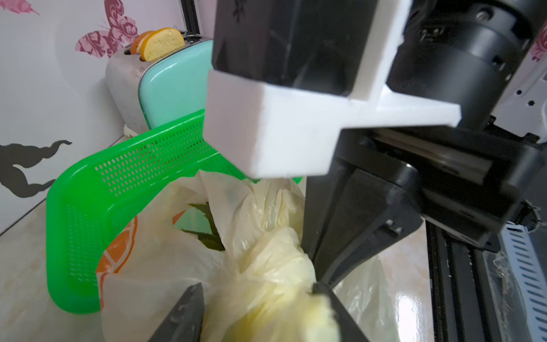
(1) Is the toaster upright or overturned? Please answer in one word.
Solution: Upright
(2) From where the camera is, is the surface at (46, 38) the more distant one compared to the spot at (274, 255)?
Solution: Yes
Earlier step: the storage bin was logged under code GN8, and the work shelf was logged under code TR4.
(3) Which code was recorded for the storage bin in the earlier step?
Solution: The storage bin was recorded under code GN8.
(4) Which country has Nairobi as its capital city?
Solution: Kenya
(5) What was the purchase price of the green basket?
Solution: The price of the green basket cannot be determined from the photo.
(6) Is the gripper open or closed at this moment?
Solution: Closed around the plastic bag
